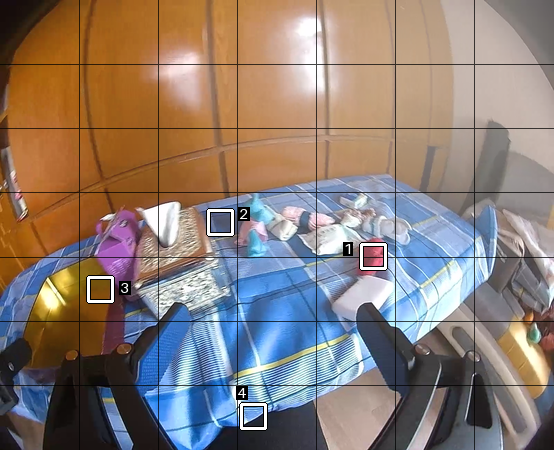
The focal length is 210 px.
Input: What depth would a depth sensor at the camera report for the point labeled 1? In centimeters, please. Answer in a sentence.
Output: The distance from the camera to the point labeled 1 comes out to 34.3 centimeters.
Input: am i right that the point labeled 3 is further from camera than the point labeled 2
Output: No
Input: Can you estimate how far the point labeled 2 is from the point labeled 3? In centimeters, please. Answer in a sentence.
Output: The actual distance between the point labeled 3 and the point labeled 2 is close to 33.6 centimeters.
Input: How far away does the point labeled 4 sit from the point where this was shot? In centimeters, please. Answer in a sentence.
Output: The z-distance from the camera to the point labeled 4 is 19.9 centimeters.
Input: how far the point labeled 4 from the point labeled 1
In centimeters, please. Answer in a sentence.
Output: The straight-line distance between the point labeled 4 and the point labeled 1 is 31.2 centimeters.
